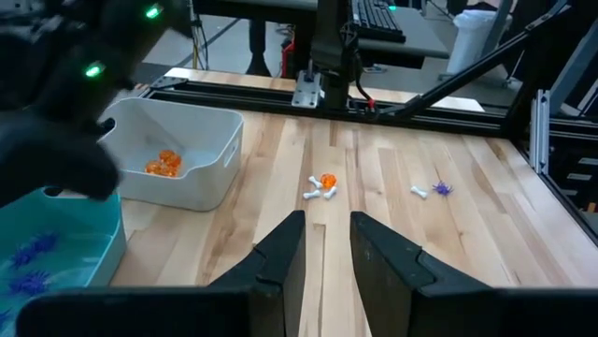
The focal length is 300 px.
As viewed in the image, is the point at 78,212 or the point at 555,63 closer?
the point at 78,212

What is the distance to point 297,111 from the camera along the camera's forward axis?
610 mm

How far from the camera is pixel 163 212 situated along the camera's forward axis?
1.279 feet

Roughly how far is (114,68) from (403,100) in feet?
1.99

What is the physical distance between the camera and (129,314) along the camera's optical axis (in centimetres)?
3.5

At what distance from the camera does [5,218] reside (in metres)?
0.31

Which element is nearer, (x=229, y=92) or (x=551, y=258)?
(x=551, y=258)

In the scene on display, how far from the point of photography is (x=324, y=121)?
60.4 cm

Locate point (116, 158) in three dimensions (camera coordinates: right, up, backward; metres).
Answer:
(-0.274, 0.019, -0.444)

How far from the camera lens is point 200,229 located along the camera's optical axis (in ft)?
1.23

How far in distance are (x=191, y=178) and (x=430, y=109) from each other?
511mm

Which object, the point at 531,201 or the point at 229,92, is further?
the point at 229,92

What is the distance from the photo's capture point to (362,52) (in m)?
0.86

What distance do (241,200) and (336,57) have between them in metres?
0.29

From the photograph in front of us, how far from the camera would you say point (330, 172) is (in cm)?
48.0

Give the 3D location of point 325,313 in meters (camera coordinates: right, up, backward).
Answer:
(0.024, -0.143, -0.304)

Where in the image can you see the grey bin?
(202, 159)

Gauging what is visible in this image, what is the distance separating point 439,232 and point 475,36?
10.593 ft
